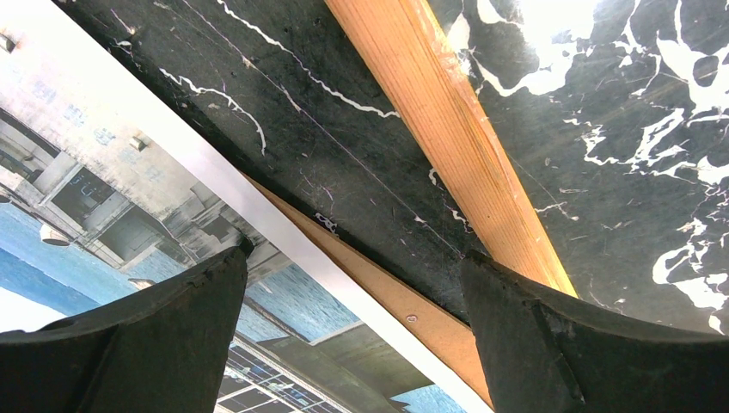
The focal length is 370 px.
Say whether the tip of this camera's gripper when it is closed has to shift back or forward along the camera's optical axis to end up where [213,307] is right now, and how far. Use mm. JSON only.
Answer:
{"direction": "back", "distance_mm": 34}

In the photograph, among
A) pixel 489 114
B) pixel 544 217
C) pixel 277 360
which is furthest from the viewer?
pixel 277 360

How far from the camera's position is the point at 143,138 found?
12.2cm

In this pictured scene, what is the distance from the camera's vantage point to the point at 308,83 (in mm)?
114

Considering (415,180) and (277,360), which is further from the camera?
(277,360)

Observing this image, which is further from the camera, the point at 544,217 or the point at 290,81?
the point at 544,217

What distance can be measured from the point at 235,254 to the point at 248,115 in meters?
0.05

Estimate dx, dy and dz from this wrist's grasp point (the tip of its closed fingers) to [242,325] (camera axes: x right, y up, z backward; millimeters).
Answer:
(-53, -38, -31)

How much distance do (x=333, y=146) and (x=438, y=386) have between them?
154 mm

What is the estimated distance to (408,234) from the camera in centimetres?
14.8

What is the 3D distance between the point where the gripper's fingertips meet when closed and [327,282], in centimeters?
2.0

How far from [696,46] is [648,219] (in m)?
0.06

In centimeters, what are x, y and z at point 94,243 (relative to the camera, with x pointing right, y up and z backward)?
(-10.8, -1.4, -15.1)

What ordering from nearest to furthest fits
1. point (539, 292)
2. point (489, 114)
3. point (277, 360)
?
point (539, 292) < point (489, 114) < point (277, 360)

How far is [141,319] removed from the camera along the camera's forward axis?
3.07 inches

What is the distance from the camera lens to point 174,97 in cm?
11.8

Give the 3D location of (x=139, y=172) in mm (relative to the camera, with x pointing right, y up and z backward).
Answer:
(-77, 13, -130)

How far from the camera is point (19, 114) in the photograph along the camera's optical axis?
0.12m

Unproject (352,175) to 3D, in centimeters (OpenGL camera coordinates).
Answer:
(-0.2, 1.3, -13.3)

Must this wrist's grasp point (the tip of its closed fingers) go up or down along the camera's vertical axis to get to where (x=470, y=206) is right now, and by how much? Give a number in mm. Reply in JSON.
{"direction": "up", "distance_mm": 19}

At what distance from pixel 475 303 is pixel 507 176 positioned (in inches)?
1.78

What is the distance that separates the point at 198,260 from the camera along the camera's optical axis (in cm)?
15.5

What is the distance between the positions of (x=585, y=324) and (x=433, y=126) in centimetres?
7.0

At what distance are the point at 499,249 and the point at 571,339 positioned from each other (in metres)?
0.07

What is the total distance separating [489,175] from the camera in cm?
12.6

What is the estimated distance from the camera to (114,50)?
0.11 meters

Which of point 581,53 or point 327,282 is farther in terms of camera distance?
point 327,282
